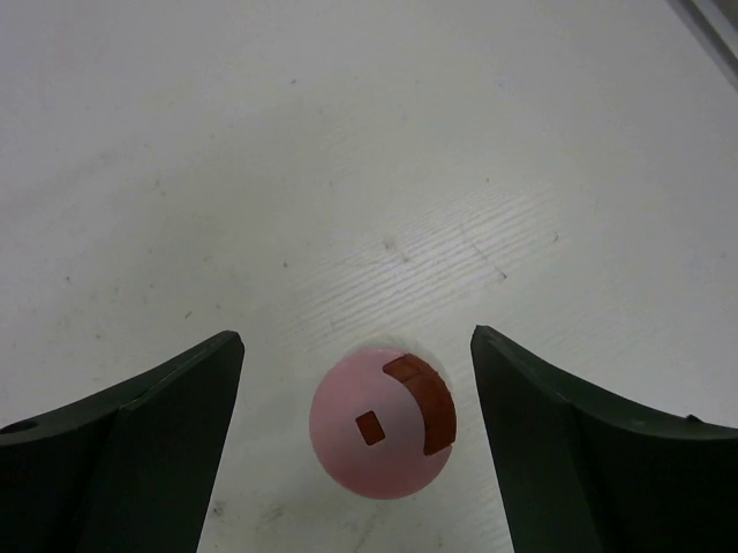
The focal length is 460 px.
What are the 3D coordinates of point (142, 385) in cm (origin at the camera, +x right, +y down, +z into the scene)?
(-4.9, 2.2, 9.6)

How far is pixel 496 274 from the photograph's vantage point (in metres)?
0.255

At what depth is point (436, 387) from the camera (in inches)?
5.63

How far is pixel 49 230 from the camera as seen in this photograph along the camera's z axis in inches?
10.87

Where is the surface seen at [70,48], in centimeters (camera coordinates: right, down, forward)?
(-20.1, -15.5, 30.0)

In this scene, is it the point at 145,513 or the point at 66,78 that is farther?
the point at 66,78

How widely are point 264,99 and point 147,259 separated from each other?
0.401 ft

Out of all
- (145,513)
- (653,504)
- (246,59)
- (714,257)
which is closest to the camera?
(653,504)

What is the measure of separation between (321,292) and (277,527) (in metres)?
0.127

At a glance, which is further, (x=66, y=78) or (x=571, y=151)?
(x=66, y=78)

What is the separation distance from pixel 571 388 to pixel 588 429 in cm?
2.1

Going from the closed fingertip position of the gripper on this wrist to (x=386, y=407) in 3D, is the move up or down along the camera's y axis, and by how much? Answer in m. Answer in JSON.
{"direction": "down", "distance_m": 0.020}

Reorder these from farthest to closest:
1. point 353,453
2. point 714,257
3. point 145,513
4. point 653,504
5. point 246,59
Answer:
point 246,59, point 714,257, point 353,453, point 145,513, point 653,504

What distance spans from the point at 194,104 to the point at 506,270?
21.9 cm

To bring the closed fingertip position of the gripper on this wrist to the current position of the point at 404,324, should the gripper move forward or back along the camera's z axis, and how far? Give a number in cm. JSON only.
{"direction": "forward", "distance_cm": 10.4}

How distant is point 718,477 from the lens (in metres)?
0.047

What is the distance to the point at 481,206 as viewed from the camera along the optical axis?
0.262m

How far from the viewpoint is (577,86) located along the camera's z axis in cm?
27.3

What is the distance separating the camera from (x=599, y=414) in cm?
7.6

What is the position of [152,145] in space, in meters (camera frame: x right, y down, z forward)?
(-0.137, -0.085, 0.283)

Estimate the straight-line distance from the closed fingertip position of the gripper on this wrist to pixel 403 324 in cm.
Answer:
10.6

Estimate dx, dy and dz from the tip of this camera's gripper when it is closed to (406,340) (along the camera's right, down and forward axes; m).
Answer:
(0.025, 0.014, 0.102)

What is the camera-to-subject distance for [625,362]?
242 mm

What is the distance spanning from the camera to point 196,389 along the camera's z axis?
110 millimetres

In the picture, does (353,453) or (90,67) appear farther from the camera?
(90,67)

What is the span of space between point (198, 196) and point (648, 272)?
0.264 metres

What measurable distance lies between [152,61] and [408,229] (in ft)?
0.667
